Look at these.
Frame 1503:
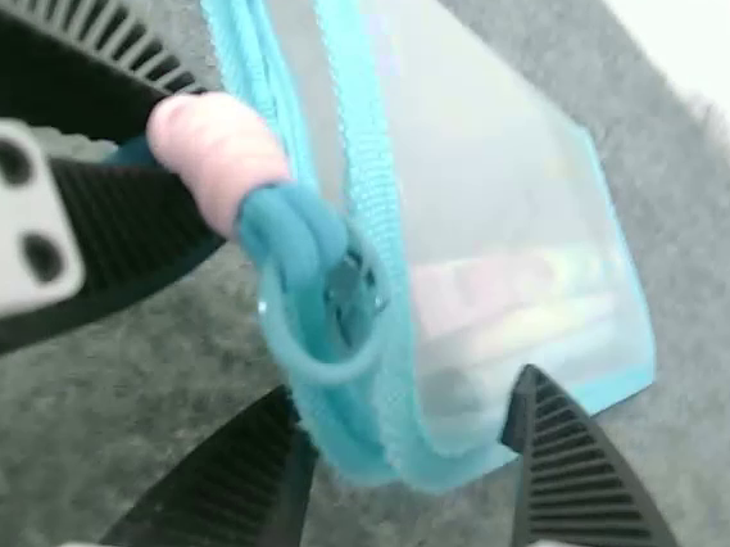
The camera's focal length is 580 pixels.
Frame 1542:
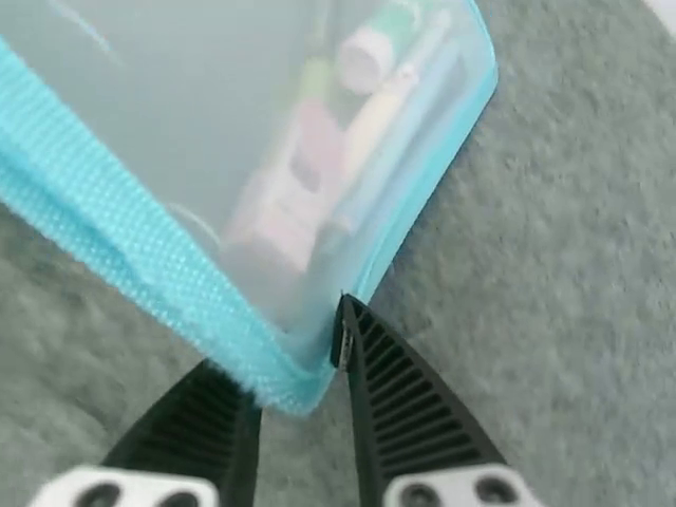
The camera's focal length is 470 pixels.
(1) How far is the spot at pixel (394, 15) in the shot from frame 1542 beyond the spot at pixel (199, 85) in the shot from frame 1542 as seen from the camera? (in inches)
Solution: 1.1 inches
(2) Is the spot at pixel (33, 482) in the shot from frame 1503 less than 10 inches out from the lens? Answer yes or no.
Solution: Yes
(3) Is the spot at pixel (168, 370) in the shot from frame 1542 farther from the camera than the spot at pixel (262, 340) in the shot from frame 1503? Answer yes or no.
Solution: No
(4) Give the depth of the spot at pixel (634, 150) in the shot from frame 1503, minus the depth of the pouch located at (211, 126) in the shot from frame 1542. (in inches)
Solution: 5.8 inches
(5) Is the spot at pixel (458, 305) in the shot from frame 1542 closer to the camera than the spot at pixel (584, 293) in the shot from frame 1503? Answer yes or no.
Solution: Yes
